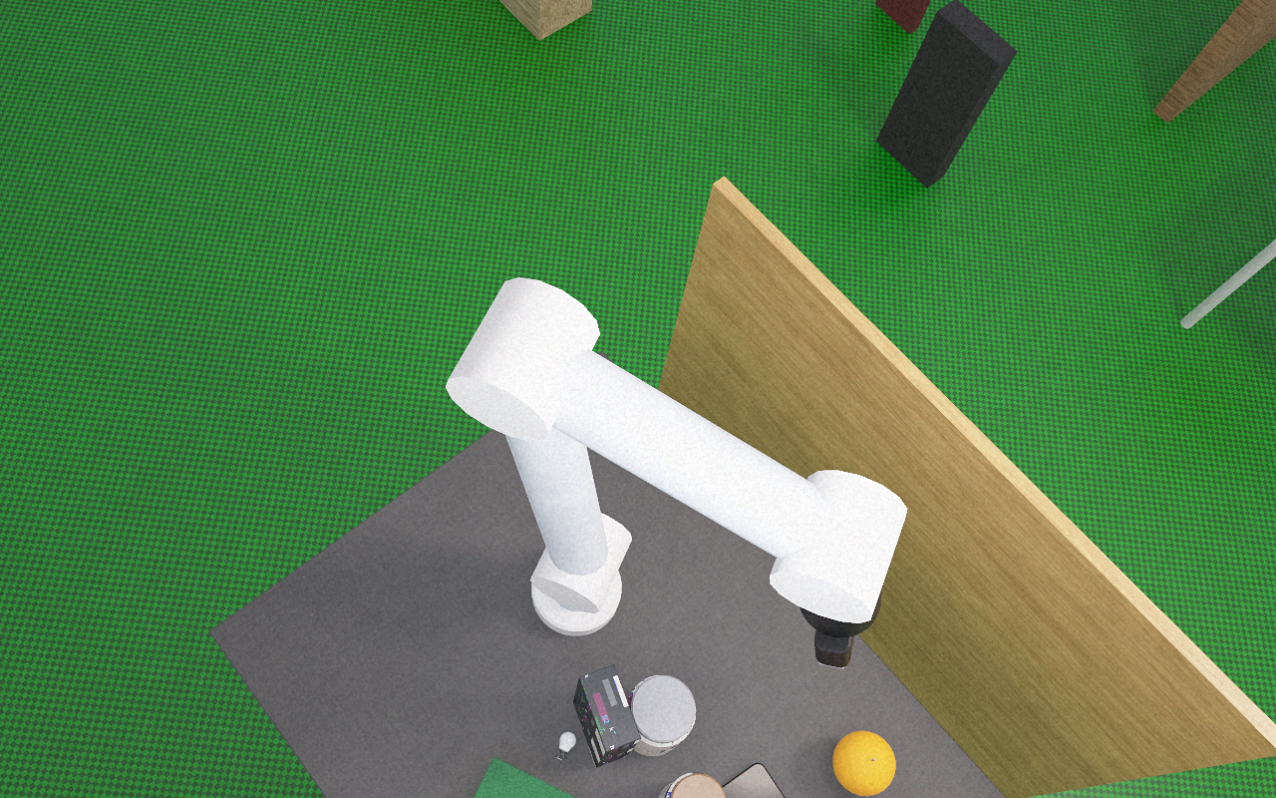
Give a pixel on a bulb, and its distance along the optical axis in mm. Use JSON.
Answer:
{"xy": [565, 745], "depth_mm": 1281}

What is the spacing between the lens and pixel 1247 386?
2587mm

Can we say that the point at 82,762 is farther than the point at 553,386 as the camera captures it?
Yes

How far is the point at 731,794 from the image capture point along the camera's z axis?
1284 millimetres

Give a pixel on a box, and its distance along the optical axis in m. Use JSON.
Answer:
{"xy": [605, 716], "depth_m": 1.144}

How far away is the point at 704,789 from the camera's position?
3.844 feet

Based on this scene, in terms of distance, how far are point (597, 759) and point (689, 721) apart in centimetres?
12.4

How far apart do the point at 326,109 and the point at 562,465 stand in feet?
6.66

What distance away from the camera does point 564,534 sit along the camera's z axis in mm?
1070

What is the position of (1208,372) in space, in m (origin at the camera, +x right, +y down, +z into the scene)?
(1.386, -0.064, 2.593)

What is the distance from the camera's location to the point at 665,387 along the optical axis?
1894mm

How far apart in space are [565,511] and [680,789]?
14.69 inches

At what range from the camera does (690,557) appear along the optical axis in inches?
55.48

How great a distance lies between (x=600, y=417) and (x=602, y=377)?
0.03 m

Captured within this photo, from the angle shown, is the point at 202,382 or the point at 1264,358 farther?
the point at 1264,358

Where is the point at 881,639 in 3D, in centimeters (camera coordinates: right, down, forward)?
(40.9, 40.4, 179.2)

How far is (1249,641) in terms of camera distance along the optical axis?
2320 mm

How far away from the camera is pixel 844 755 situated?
1268 millimetres

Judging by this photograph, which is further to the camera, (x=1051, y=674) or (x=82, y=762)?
(x=82, y=762)
